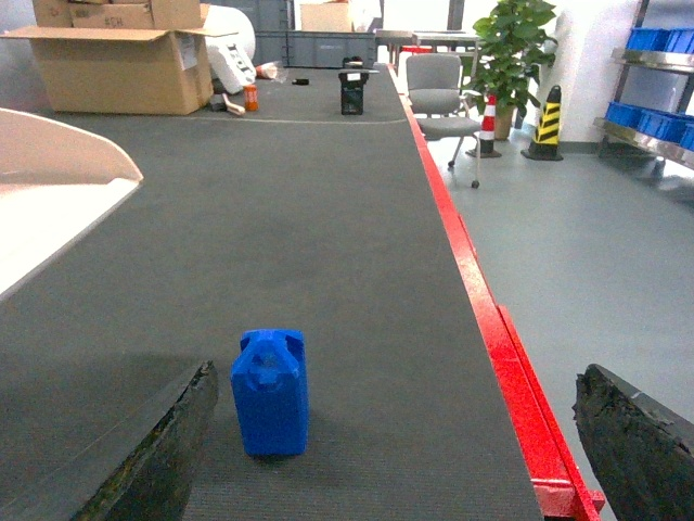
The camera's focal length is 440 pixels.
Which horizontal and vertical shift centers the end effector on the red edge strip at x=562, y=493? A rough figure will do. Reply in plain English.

The move is 14cm right and 22cm down.

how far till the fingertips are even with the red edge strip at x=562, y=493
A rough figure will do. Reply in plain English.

11cm more.

